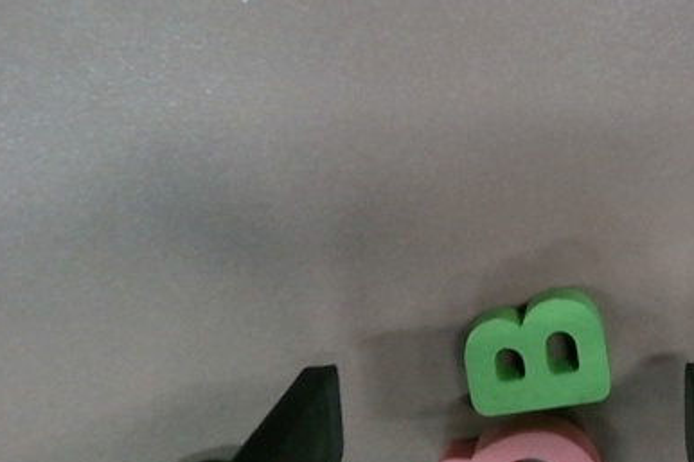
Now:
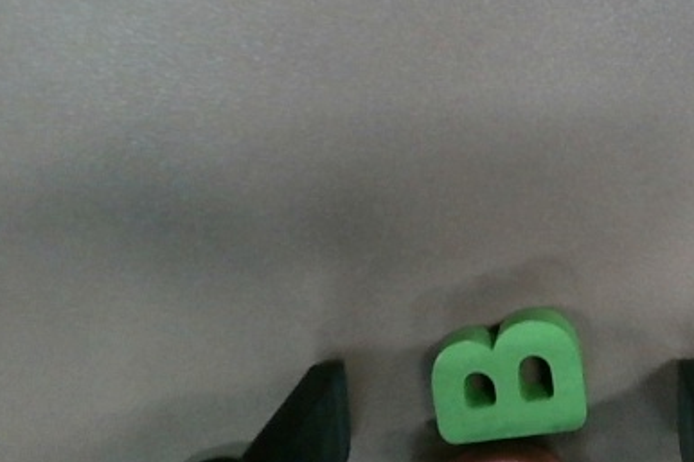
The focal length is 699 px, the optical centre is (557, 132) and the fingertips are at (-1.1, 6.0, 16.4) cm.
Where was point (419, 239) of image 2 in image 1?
[450, 225]
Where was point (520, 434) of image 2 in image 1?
[548, 405]
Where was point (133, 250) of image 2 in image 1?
[179, 241]
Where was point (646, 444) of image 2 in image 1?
[668, 415]
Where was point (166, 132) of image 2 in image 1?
[212, 130]
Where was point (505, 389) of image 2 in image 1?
[533, 363]
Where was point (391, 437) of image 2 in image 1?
[426, 412]
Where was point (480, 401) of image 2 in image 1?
[511, 375]
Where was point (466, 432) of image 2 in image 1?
[498, 405]
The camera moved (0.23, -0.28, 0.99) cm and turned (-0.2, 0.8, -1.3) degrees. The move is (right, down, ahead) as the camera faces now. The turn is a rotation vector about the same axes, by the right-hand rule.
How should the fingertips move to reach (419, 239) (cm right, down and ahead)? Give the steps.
In image 1: (450, 225)
Lens distortion: small
With the camera's turn undone = (450, 225) rotated by (0.2, -0.8, 1.3) degrees = (438, 220)
Parallax in x = 438 - 419 = 19 px
Pixels from centre = 438 - 557 = -119 px
Depth = (focal length · move right - pixels from centre · move ahead) / parallax = (699 · 0.23 - (-119) · 0.99) / 19 = (160.77 - (-117.81)) / 19 = 278.58 / 19 = 14.7 cm
Right of the camera = (x - centre x) · depth / focal length = (419 - 557) · 14.7 / 699 = -2.9 cm
Down from the camera = (y - centre y) · depth / focal length = (239 - 132) · 14.7 / 699 = 2.3 cm
From the fingertips = (right, down, depth) - fingertips = (-2.9, 2.3, 14.7) - (-1.1, 6.0, 16.4) = (-1.8, -3.7, -1.7) cm
Between the fingers? no
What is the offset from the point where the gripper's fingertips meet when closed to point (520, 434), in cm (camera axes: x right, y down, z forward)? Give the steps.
In image 1: (548, 405)
Lens distortion: small
With the camera's turn undone = (548, 405) rotated by (0.2, -0.8, 1.3) degrees = (532, 402)
Parallax in y = 402 - 434 = -32 px
Pixels from centre = 402 - 132 = 270 px
Depth = (focal length · move down - pixels from centre · move ahead) / parallax = (699 · (-0.28) - 270 · 0.99) / (-32) = (-195.72 - 267.3) / (-32) = -463.02 / (-32) = 14.5 cm
Right of the camera = (x - centre x) · depth / focal length = (520 - 557) · 14.5 / 699 = -0.8 cm
Down from the camera = (y - centre y) · depth / focal length = (434 - 132) · 14.5 / 699 = 6.3 cm
From the fingertips = (right, down, depth) - fingertips = (-0.8, 6.3, 14.5) - (-1.1, 6.0, 16.4) = (0.3, 0.3, -1.9) cm
Between the fingers? yes
